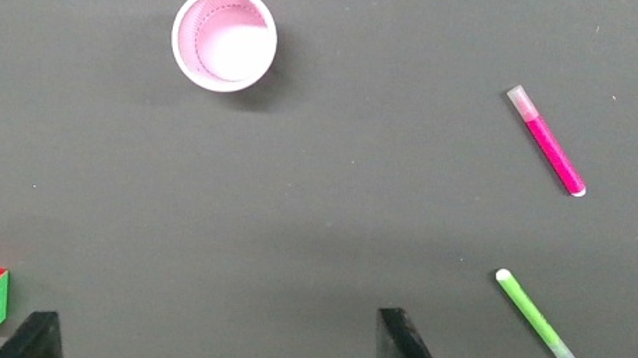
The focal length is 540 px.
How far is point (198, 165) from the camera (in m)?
0.577
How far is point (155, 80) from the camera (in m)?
0.568
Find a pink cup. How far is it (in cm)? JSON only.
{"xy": [224, 38], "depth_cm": 55.4}
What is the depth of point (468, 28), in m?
0.547
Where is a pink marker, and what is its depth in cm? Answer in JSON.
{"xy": [546, 142], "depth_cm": 54.8}
